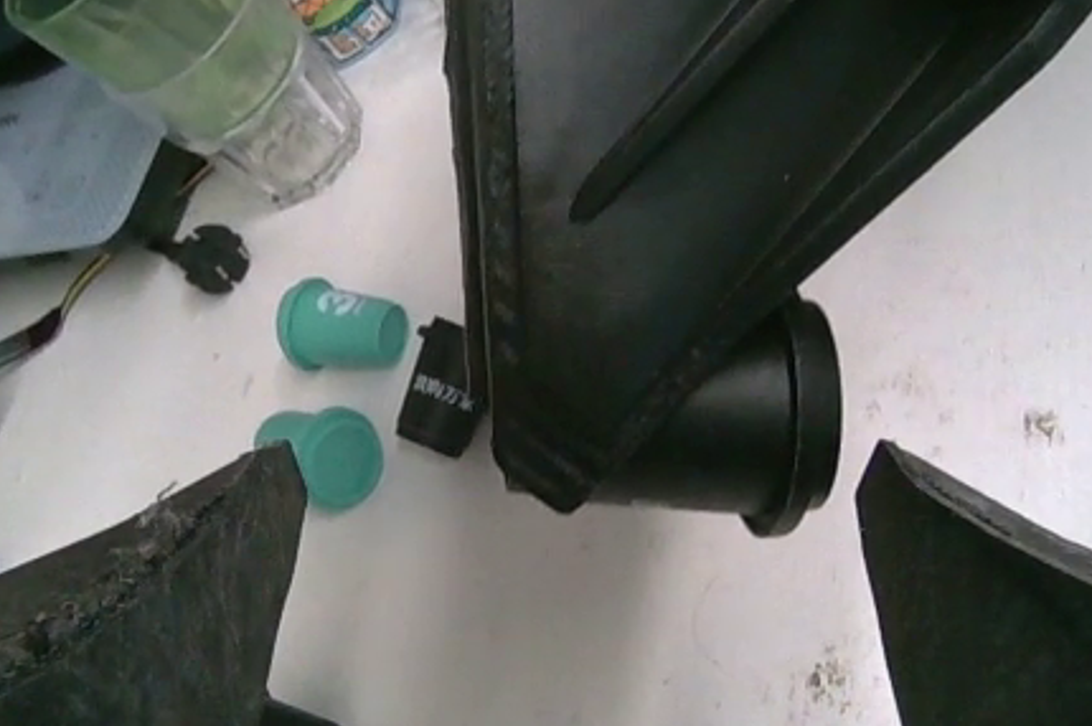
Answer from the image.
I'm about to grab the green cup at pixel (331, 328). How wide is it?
28 mm.

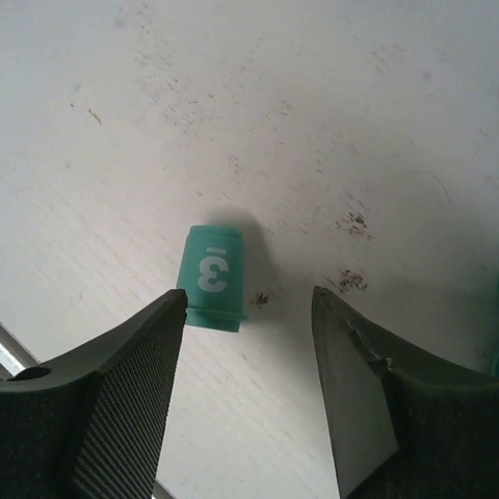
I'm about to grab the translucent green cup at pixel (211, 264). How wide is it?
27 mm.

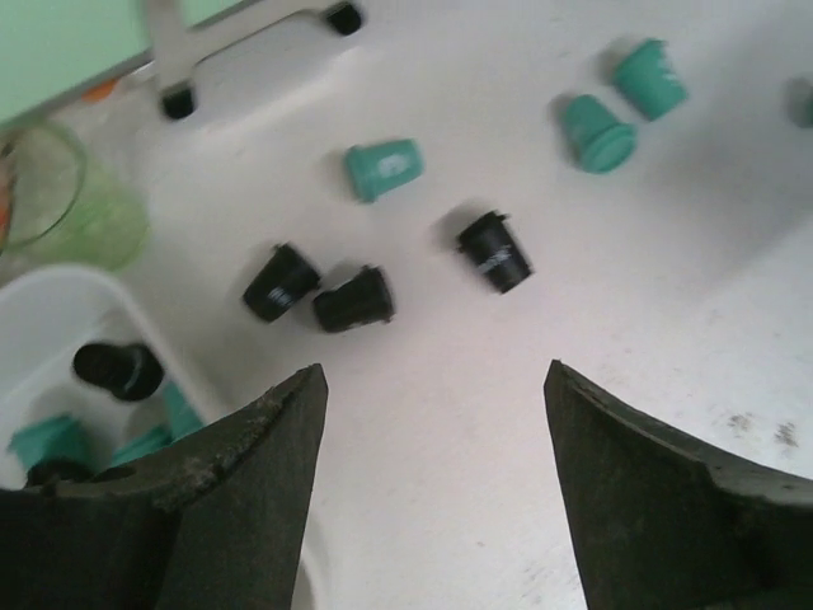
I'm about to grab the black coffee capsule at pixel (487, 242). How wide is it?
27 mm.

